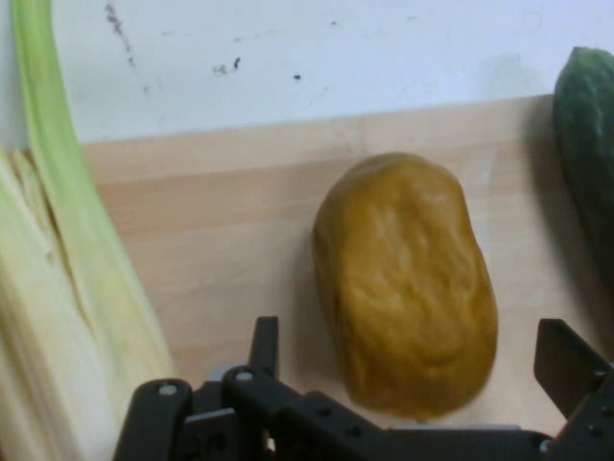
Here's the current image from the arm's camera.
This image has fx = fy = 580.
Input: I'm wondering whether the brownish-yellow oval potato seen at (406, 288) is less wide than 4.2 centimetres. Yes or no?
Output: No.
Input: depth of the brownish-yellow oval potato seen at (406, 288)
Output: 20.6 centimetres.
